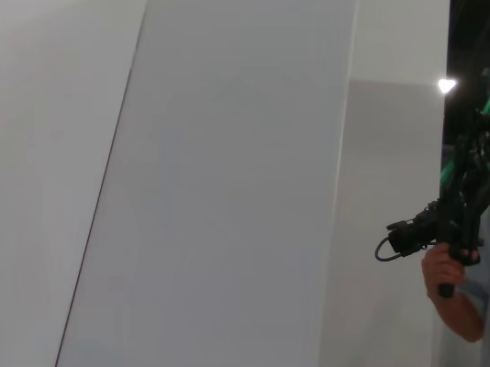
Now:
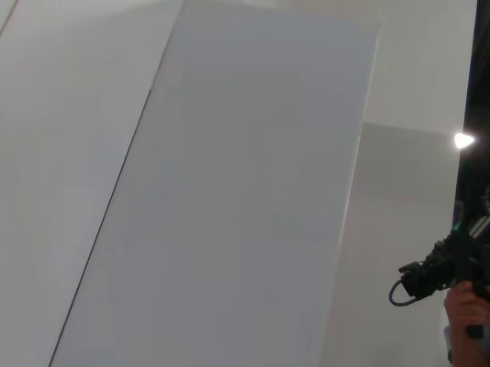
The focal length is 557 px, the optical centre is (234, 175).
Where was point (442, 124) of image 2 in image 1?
[425, 73]
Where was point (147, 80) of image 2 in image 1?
[125, 62]
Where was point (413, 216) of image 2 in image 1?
[402, 170]
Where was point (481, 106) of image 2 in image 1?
[462, 47]
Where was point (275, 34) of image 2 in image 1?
[253, 3]
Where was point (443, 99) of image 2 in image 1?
[425, 48]
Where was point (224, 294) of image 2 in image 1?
[224, 274]
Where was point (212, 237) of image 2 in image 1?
[207, 218]
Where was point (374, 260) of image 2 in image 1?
[367, 216]
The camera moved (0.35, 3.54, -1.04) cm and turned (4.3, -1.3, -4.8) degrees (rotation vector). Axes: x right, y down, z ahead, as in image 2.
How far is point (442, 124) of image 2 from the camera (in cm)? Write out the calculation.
Match in image 1: (425, 73)
Lens distortion: small
Corrected for the turn = (425, 73) rotated by (-4.3, 1.3, 4.8) degrees = (443, 132)
Shift in y = 132 - 124 = 8 px, too small to triangulate
Estimated depth ≈ 205.1 cm
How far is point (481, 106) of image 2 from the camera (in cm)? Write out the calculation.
Match in image 1: (462, 47)
Lens distortion: small
Corrected for the turn = (462, 47) rotated by (-4.3, 1.3, 4.8) degrees = (482, 109)
Shift in y = 109 - 106 = 3 px, too small to triangulate
Estimated depth ≈ 513.9 cm
